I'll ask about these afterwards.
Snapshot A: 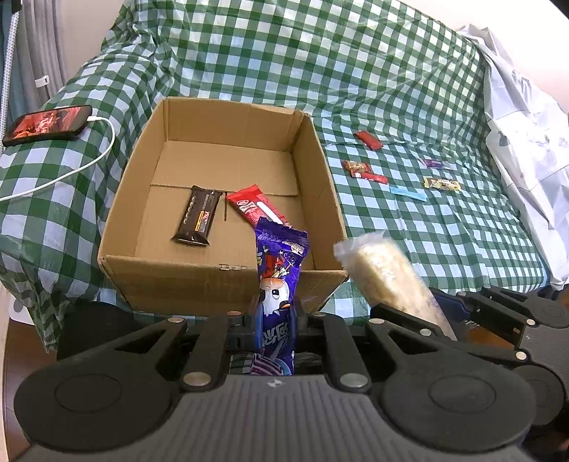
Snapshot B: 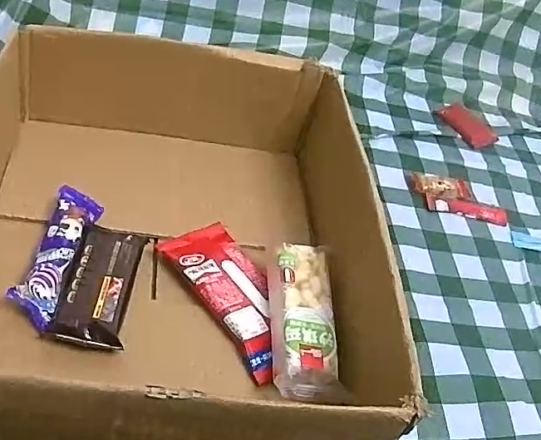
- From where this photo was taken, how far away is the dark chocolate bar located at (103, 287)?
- 15.9 inches
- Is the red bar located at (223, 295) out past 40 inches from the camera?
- No
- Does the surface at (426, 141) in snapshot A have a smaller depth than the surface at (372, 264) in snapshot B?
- No
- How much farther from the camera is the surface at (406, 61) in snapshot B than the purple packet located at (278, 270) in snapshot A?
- 25.4 inches
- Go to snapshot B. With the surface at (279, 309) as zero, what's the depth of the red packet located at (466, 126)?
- 13.0 inches
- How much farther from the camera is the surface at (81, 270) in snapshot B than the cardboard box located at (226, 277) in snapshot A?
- 6.0 inches
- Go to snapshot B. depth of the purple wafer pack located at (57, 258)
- 15.9 inches
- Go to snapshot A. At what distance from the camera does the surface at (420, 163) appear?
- 27.2 inches
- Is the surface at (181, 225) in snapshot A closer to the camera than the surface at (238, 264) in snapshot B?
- Yes
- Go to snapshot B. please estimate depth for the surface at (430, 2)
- 30.6 inches
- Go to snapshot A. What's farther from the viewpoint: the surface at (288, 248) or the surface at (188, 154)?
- The surface at (188, 154)
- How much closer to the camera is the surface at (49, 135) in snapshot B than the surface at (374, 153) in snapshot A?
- 5.2 inches
